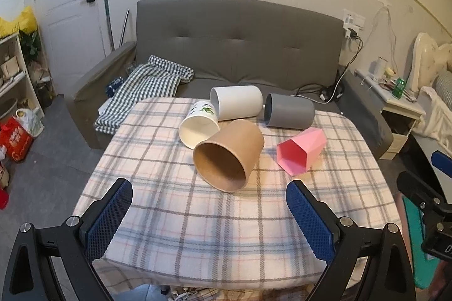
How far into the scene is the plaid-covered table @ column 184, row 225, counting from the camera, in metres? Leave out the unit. 0.234
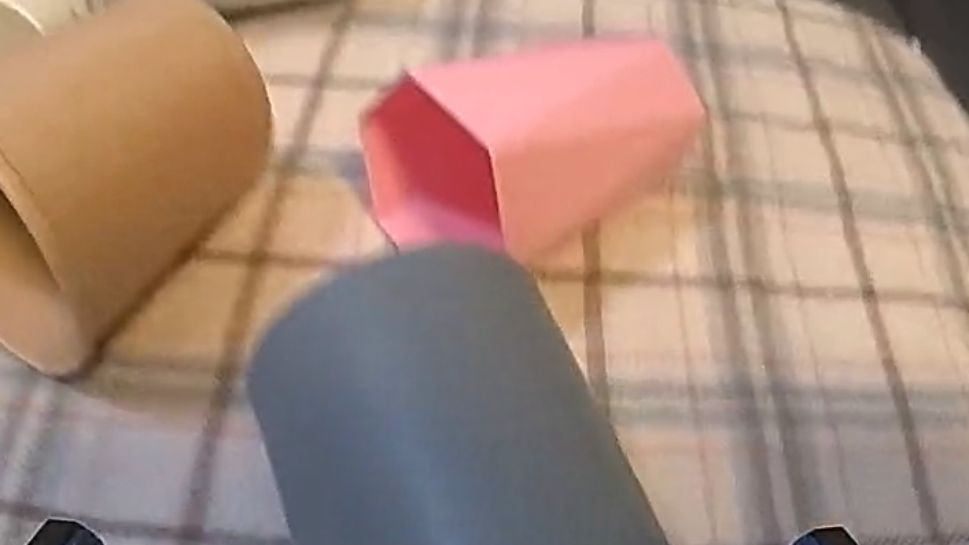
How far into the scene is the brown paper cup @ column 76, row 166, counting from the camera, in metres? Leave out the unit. 0.181
